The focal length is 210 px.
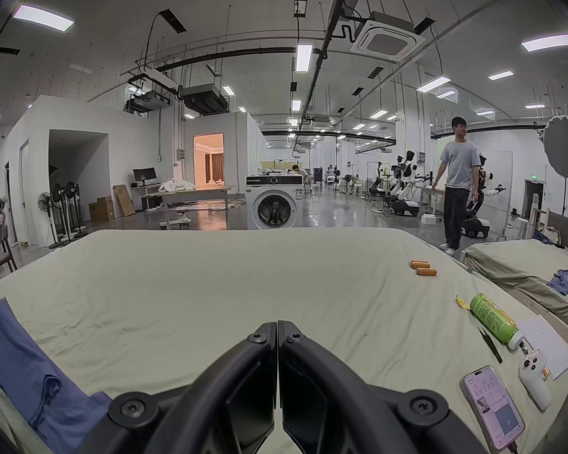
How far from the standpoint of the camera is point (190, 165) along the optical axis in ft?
22.032

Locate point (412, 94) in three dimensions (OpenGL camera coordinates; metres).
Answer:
(4.473, 4.679, -5.274)

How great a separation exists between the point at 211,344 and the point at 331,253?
0.537 metres

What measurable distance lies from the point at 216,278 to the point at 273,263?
0.196 m

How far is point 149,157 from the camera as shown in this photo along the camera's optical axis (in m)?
5.653

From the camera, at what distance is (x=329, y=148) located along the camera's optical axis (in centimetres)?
760.0

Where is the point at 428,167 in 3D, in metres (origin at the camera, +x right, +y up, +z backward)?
(5.002, 2.084, -5.797)

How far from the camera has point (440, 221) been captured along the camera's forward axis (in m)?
3.881

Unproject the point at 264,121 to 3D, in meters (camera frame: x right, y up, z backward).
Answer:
(-0.818, 4.590, -8.195)

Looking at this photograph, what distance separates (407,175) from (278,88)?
6.695m

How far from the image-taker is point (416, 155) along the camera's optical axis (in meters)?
5.780

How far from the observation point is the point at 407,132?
5665mm

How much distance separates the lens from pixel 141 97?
4.292 meters

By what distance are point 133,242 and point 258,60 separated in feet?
25.897

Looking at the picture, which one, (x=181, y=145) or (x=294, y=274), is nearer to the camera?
(x=294, y=274)

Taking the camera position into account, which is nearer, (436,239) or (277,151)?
(436,239)

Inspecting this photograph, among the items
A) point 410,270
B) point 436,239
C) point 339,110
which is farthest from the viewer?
point 339,110

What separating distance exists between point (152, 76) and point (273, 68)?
4969 millimetres

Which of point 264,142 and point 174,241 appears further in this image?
point 264,142

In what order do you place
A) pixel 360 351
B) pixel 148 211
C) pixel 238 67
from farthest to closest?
pixel 238 67 → pixel 148 211 → pixel 360 351

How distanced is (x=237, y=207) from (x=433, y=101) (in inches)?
375.67

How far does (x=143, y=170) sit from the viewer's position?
5060mm

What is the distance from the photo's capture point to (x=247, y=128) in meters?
6.438
